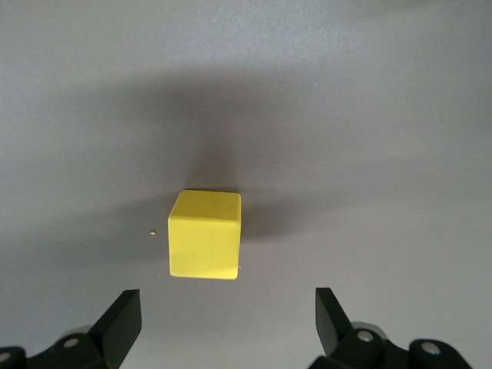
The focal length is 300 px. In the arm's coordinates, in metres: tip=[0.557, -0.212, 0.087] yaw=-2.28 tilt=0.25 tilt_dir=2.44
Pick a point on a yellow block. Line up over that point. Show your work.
Yellow block: pixel (204, 222)
Spot straight below the gripper: (231, 246)
Offset right in the picture ≈ -0.018 m
Offset up in the picture ≈ 0.018 m
Picture right, in the arm's axes = (cos(yaw), sin(yaw)) = (cos(-2.28), sin(-2.28)) = (-0.651, -0.759)
Picture up, in the arm's axes = (-sin(yaw), cos(yaw)) = (0.759, -0.651)
Move = offset right × picture right + offset up × picture up = -0.018 × (-0.651, -0.759) + 0.018 × (0.759, -0.651) = (0.025, 0.002) m
Target = tip + move = (0.557, -0.212) + (0.025, 0.002) = (0.582, -0.210) m
Distance to move = √(0.025² + 0.002²) = 0.025 m
Lined up to begin with (within 0.02 m)? 0.025 ≥ 0.02, so no
